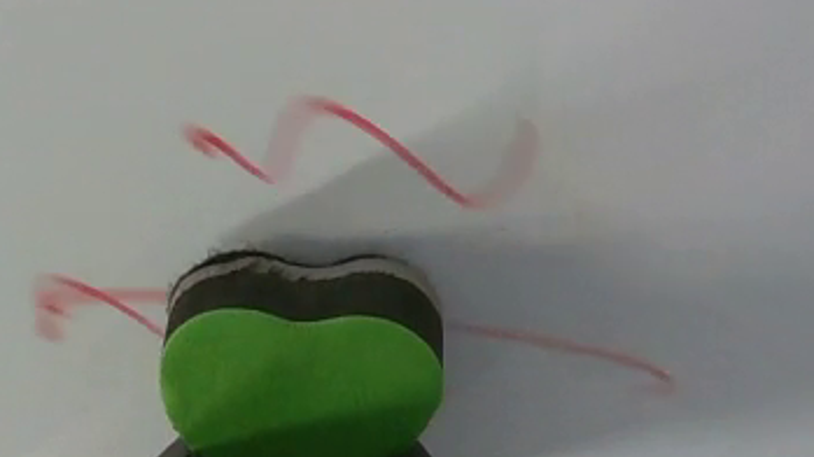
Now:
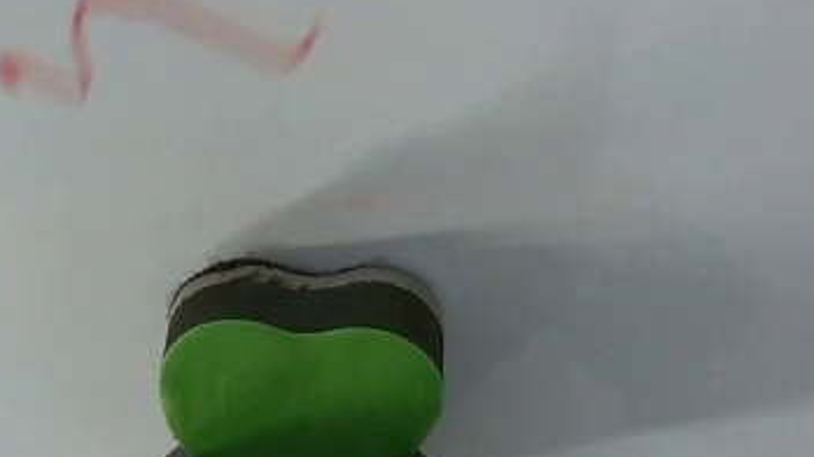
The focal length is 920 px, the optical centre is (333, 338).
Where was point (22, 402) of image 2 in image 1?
out of view
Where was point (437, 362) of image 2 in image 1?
moved
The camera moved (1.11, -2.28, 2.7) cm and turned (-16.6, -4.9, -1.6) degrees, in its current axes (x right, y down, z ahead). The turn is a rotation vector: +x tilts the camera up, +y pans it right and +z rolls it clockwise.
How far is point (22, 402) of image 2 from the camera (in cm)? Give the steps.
Match in image 1: out of view, so can't triangulate
Depth by eye ≈ 16.5 cm
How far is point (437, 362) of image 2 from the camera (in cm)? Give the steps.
Match in image 1: it moved, so can't triangulate
Depth by eye ≈ 11.5 cm
